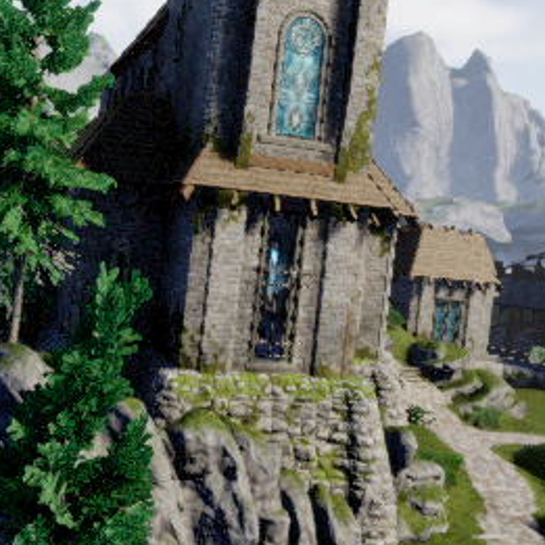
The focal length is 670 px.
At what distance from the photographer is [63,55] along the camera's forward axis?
1617 centimetres

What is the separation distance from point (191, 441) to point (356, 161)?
10311mm

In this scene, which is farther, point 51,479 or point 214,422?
point 214,422

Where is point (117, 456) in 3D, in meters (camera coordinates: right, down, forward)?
(-1.95, 2.25, 8.19)

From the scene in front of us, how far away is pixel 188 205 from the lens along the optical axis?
2045 centimetres

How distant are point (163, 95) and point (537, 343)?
56.9 m

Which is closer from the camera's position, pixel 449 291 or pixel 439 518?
pixel 439 518

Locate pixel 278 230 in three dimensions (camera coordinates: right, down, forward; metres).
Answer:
(0.13, -2.23, 34.57)

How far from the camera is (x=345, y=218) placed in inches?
857

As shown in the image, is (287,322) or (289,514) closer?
(289,514)

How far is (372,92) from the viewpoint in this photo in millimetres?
22164

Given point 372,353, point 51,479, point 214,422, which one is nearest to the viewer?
point 51,479

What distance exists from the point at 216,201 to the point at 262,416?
22.1 feet

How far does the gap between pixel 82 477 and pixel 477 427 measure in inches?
1287

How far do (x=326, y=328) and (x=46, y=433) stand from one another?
14.6 meters

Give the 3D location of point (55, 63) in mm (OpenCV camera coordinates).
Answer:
(-5664, -5431, 16465)

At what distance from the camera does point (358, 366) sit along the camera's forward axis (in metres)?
26.0

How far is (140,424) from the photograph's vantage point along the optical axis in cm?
840

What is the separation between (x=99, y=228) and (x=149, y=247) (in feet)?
6.05

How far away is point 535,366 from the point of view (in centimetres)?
4943

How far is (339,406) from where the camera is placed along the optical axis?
21.9 meters

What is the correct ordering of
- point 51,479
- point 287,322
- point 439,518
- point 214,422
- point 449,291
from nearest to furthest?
point 51,479
point 214,422
point 287,322
point 439,518
point 449,291

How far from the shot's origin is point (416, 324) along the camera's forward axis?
45.5 meters
